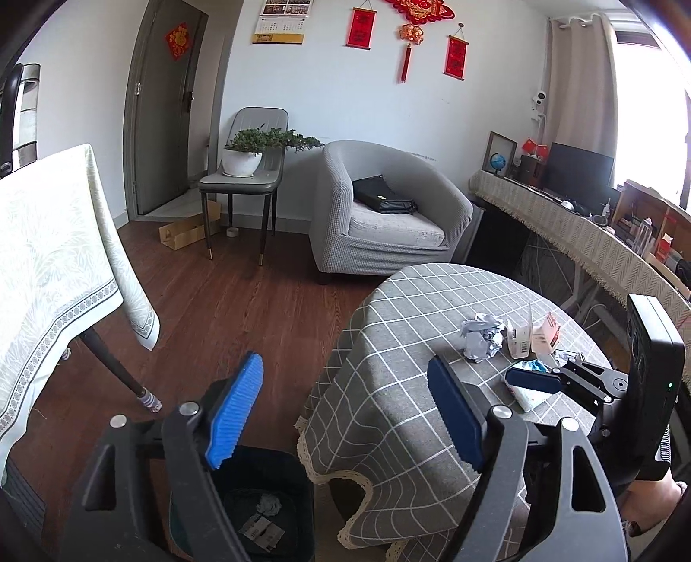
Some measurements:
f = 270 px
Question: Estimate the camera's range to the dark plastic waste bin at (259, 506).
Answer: roughly 17.0 inches

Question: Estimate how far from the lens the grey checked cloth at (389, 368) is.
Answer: roughly 10.0 inches

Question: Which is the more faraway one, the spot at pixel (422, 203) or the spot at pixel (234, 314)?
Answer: the spot at pixel (422, 203)

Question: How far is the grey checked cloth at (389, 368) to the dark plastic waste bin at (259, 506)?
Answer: roughly 20.4 inches

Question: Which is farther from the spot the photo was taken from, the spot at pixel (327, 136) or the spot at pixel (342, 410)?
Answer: the spot at pixel (327, 136)

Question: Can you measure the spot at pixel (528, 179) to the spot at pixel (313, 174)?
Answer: roughly 57.5 inches

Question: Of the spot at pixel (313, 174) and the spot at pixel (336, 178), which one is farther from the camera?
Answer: the spot at pixel (313, 174)

